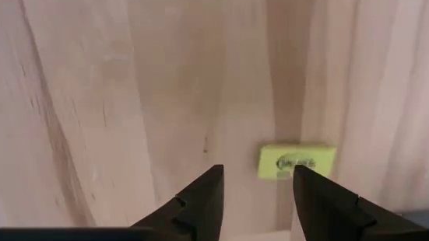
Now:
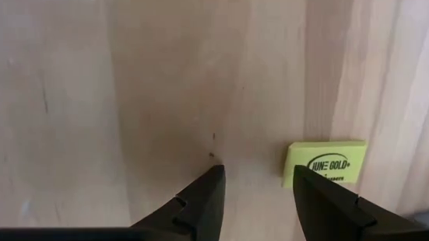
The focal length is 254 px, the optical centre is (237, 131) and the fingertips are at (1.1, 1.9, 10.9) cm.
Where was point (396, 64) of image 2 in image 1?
[358, 86]
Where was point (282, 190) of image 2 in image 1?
[258, 180]
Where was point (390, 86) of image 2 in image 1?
[354, 103]
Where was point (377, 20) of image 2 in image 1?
[333, 54]
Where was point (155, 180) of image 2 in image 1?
[170, 169]
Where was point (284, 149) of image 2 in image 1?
[259, 148]
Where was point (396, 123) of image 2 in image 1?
[365, 132]
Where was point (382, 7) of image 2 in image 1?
[337, 45]
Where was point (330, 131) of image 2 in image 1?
[300, 135]
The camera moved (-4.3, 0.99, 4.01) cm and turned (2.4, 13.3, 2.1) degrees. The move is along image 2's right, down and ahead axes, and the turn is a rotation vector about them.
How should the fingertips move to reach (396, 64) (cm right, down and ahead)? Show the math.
Match in image 1: (358, 86)
Lens distortion: small
Without the rotation = (358, 86) rotated by (-2.4, -13.3, -2.1) degrees = (290, 97)
Disparity in x = 290 - 396 = -106 px
Pixels from centre = 290 - 237 = 53 px
Depth = (focal length * move right - pixels from centre * move ahead) / disparity = (254 * (-4.3) - 53 * 4.01) / (-106) = (-1092.2 - 212.53) / (-106) = -1304.73 / (-106) = 12.3 cm
Right of the camera = (x - centre x) * depth / focal length = (396 - 237) * 12.3 / 254 = 7.7 cm
Down from the camera = (y - centre y) * depth / focal length = (64 - 131) * 12.3 / 254 = -3.2 cm
Offset = (right, down, depth) - fingertips = (7.7, -3.2, 12.3) - (1.1, 1.9, 10.9) = (6.6, -5.1, 1.4) cm
Would closing now pinch that exact spot? no
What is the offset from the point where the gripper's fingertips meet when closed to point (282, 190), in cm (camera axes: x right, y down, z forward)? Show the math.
Match in image 1: (258, 180)
Lens distortion: small
Without the rotation = (258, 180) rotated by (-2.4, -13.3, -2.1) degrees = (201, 192)
Disparity in x = 201 - 282 = -81 px
Pixels from centre = 201 - 237 = -36 px
Depth = (focal length * move right - pixels from centre * move ahead) / disparity = (254 * (-4.3) - (-36) * 4.01) / (-81) = (-1092.2 - (-144.36)) / (-81) = -947.84 / (-81) = 11.7 cm
Right of the camera = (x - centre x) * depth / focal length = (282 - 237) * 11.7 / 254 = 2.1 cm
Down from the camera = (y - centre y) * depth / focal length = (190 - 131) * 11.7 / 254 = 2.7 cm
Offset = (right, down, depth) - fingertips = (2.1, 2.7, 11.7) - (1.1, 1.9, 10.9) = (1.0, 0.8, 0.8) cm
Would closing now pinch that exact spot? maybe
